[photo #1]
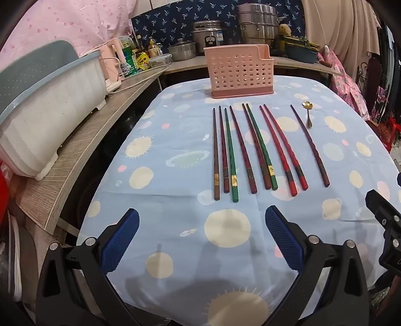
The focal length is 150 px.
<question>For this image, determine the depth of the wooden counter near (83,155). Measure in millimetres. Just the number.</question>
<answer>224</answer>
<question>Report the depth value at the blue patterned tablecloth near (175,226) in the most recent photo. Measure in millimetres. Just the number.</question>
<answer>182</answer>
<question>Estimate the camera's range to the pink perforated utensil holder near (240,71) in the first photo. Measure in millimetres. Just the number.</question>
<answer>347</answer>
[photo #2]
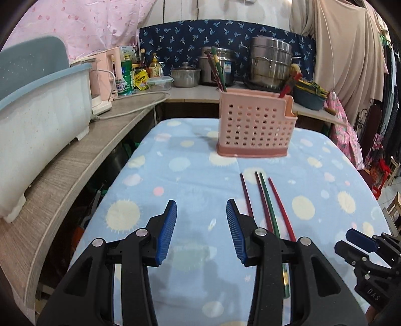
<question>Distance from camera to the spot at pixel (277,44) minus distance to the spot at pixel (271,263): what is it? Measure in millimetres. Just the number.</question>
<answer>538</answer>
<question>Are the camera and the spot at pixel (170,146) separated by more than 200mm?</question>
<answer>yes</answer>
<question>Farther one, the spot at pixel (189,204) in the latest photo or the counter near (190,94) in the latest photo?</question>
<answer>counter near (190,94) in the latest photo</answer>
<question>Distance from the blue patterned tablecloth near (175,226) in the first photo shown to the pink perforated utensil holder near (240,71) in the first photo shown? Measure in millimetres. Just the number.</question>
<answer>385</answer>
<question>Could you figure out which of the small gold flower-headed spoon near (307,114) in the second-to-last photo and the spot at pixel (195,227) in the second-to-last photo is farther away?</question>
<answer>small gold flower-headed spoon near (307,114) in the second-to-last photo</answer>
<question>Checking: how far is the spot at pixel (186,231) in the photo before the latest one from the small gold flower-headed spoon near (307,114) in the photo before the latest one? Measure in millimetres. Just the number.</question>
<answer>358</answer>
